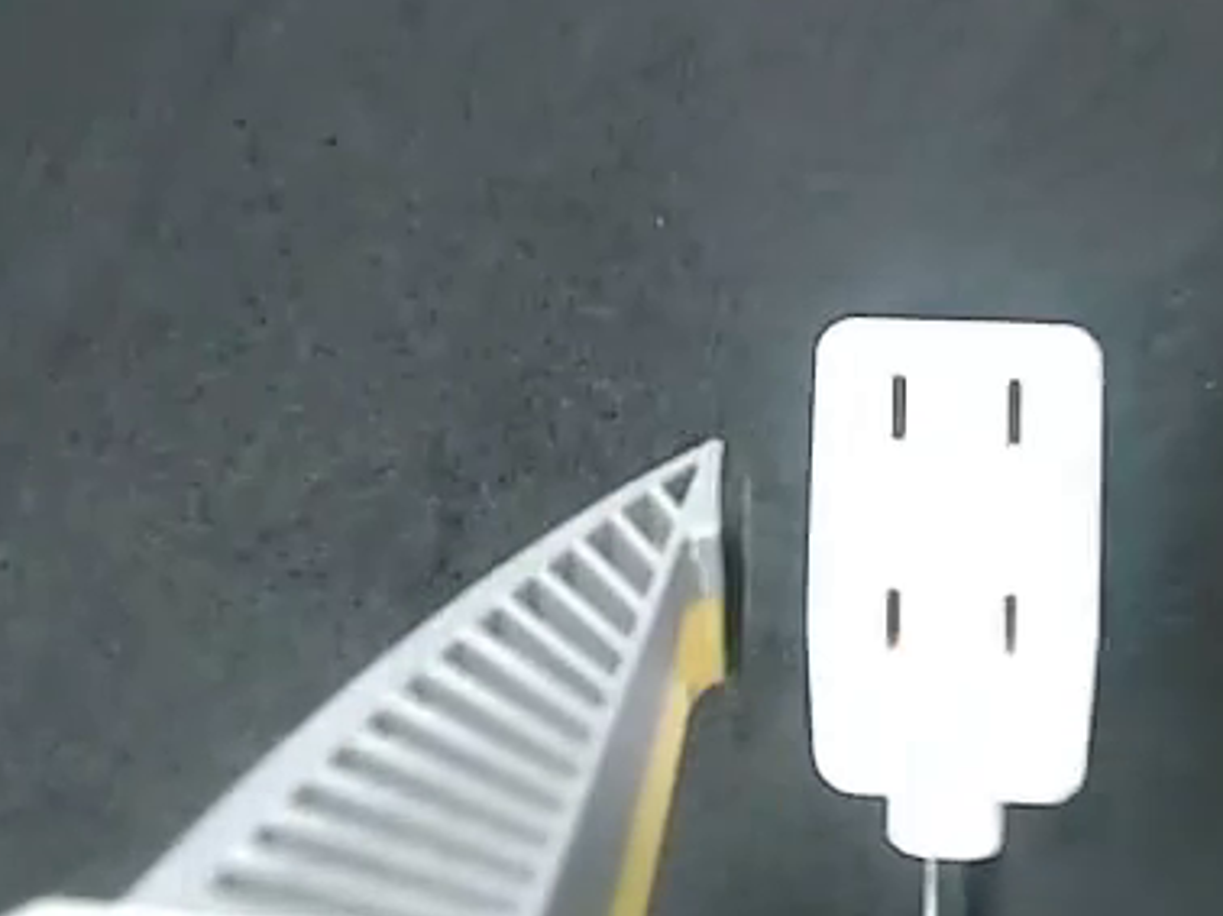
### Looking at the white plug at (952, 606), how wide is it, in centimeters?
2.7 centimeters

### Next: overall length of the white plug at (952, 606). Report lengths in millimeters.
52 millimeters

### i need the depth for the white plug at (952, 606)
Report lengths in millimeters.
139 millimeters

